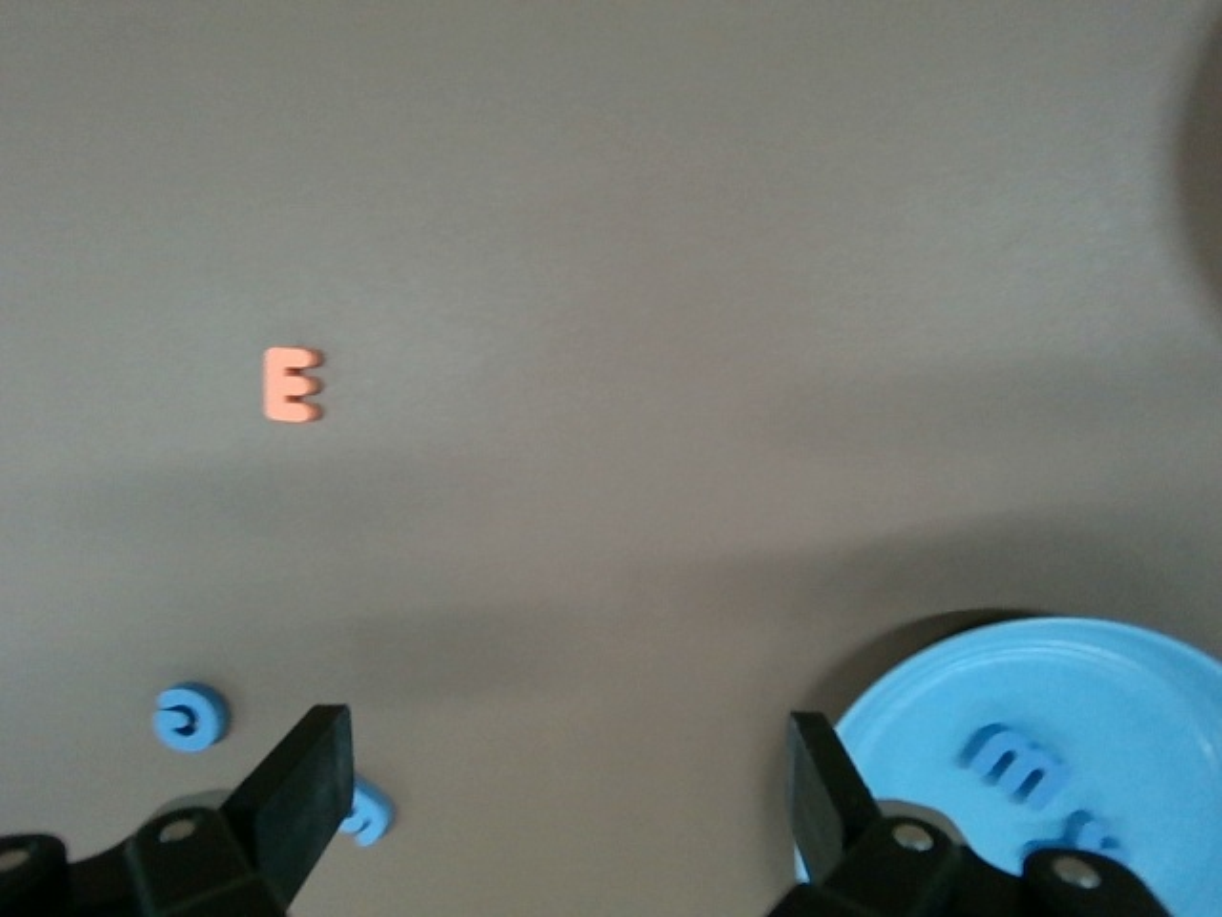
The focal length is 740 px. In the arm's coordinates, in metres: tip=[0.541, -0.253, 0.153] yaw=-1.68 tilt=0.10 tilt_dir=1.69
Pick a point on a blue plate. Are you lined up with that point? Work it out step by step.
Blue plate: at (1129, 688)
Spot straight below the gripper: (629, 569)
Gap right in the image ≈ 0.203 m
Gap up in the image ≈ -0.046 m
Image right, in the arm's axes = (cos(yaw), sin(yaw)) = (cos(-1.68), sin(-1.68)) = (-0.109, -0.994)
Image up, in the arm's axes = (-sin(yaw), cos(yaw)) = (0.994, -0.109)
Move = gap right × image right + gap up × image up = 0.203 × (-0.109, -0.994) + (-0.046) × (0.994, -0.109) = (-0.068, -0.197) m
Target = tip + move = (0.541, -0.253) + (-0.068, -0.197) = (0.473, -0.450) m
Distance to move = √((-0.068)² + (-0.197)²) = 0.208 m
Lined up (within 0.02 m)? 0.208 ≥ 0.02, so no
